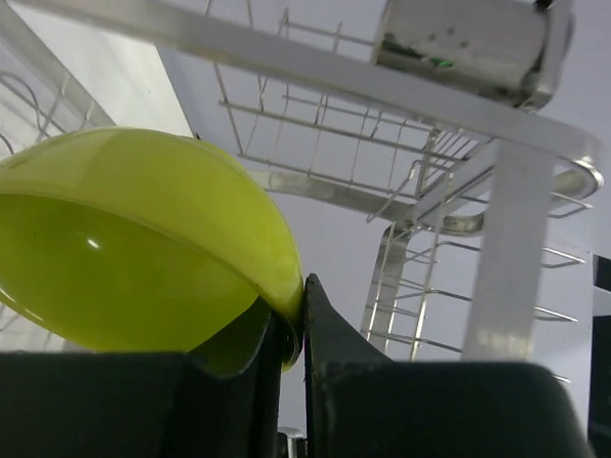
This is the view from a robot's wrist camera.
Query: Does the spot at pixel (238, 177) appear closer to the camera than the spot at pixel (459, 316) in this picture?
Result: Yes.
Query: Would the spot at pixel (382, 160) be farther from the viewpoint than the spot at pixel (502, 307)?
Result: Yes.
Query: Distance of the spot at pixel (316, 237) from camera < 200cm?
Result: Yes.
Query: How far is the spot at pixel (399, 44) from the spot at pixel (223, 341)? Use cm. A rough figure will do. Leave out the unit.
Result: 17
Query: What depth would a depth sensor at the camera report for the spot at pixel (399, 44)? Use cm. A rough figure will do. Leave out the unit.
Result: 20
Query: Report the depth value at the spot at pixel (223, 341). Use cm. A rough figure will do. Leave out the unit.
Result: 9
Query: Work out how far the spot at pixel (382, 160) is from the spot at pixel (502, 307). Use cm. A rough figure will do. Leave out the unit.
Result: 52
